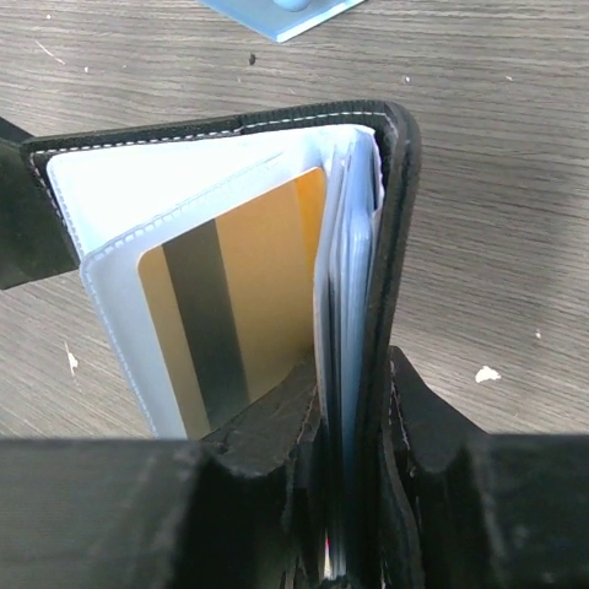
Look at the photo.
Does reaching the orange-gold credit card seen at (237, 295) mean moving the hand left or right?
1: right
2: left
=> 2
